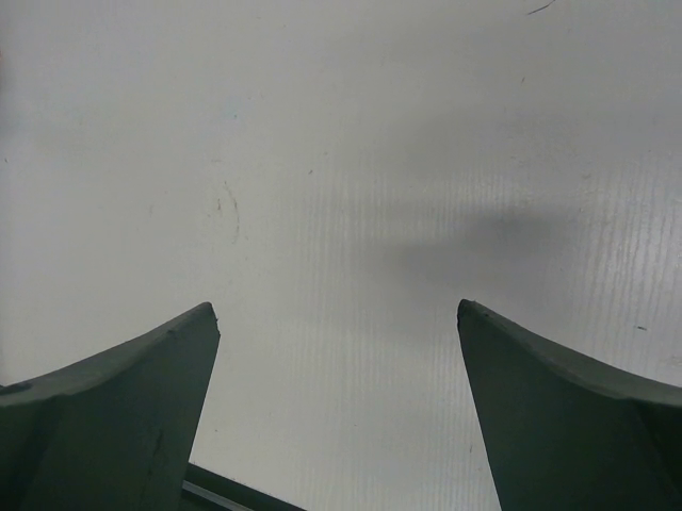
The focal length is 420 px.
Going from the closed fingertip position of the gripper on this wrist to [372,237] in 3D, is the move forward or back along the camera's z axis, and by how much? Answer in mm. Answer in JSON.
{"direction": "forward", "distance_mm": 121}

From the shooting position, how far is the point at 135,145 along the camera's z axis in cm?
35.5

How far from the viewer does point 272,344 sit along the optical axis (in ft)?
1.036

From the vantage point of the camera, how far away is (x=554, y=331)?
0.230 m

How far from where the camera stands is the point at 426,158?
24.9 centimetres

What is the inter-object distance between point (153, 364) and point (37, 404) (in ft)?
0.118

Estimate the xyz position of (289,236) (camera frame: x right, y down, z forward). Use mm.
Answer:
(-38, -17, 298)

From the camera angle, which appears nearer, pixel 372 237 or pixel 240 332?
pixel 372 237

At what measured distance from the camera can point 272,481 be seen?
1.089ft

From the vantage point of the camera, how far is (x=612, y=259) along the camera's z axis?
0.214 metres

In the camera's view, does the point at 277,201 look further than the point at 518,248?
Yes

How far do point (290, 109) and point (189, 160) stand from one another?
10.0cm

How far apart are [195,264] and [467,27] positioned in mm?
258

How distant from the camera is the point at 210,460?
0.360m

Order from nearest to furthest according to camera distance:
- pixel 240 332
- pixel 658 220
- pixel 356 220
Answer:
pixel 658 220, pixel 356 220, pixel 240 332

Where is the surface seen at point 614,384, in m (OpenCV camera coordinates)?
(0.050, 0.023, 0.076)

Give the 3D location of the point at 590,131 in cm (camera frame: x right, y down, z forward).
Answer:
(12.8, -6.7, 21.2)

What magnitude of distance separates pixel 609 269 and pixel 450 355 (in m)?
0.099

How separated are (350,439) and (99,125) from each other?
1.135 feet

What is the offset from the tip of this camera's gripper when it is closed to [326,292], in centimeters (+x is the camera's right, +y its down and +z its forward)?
(-1.0, 0.4, 14.1)

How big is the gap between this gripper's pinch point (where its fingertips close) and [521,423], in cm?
7.1

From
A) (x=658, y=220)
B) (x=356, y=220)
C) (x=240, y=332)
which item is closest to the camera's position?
(x=658, y=220)

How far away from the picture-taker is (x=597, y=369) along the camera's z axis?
8.6 cm

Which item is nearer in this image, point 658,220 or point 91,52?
point 658,220

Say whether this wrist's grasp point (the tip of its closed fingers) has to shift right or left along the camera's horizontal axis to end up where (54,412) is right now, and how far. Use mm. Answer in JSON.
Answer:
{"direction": "left", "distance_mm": 43}

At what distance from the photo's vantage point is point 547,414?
0.283 ft

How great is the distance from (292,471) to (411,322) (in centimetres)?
16.0
